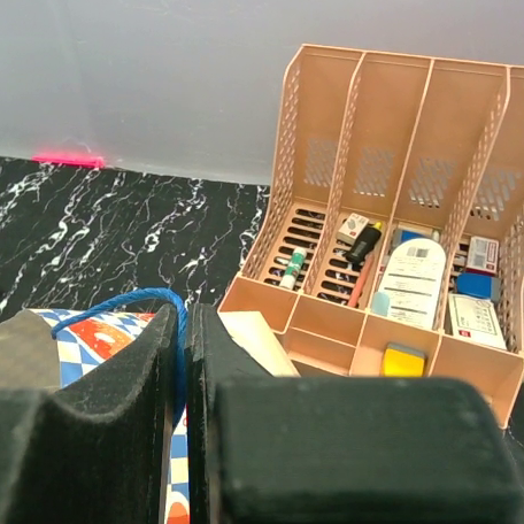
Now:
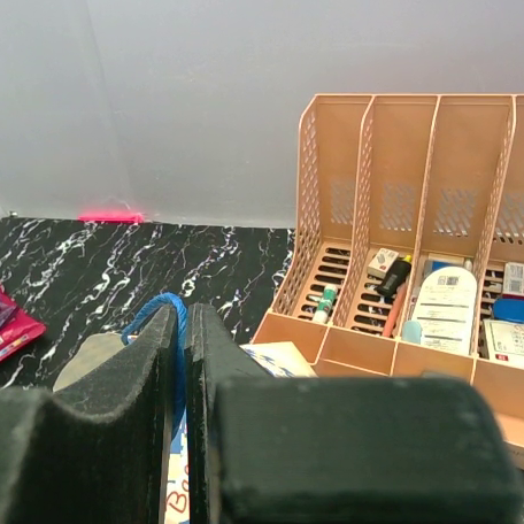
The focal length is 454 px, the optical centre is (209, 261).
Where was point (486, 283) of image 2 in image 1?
[453, 256]
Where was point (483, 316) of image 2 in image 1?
[448, 290]
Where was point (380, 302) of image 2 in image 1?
[348, 269]
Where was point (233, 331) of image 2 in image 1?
[199, 292]
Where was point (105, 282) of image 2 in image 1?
[62, 231]
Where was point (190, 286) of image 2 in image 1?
[153, 241]
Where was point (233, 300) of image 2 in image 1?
[199, 258]
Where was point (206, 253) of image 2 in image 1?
[171, 206]
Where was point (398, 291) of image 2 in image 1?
[366, 258]
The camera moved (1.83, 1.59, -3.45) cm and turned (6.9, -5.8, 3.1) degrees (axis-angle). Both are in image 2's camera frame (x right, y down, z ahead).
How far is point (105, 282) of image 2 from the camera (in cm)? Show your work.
Match in image 1: (62, 231)
Lens distortion: small
Without the rotation = (62, 231) rotated by (-6.9, 5.8, -3.1) degrees = (111, 292)
Shift in y = 292 − 282 = 10 px
Pixels from centre = 292 − 261 = 31 px
Depth = (focal length × move down − pixels from centre × move ahead) / shift = (454 × 1.59 − 31 × (-3.45)) / 10 = (721.86 − (-106.95)) / 10 = 828.81 / 10 = 82.9 cm
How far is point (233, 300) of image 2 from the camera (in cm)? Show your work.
Match in image 1: (199, 258)
Lens distortion: small
Without the rotation = (199, 258) rotated by (-6.9, 5.8, -3.1) degrees = (246, 312)
Shift in x = 246 − 233 = 13 px
Pixels from centre = 246 − 209 = 37 px
Depth = (focal length × move right − pixels from centre × move ahead) / shift = (454 × 1.83 − 37 × (-3.45)) / 13 = (830.82 − (-127.65)) / 13 = 958.47 / 13 = 73.7 cm
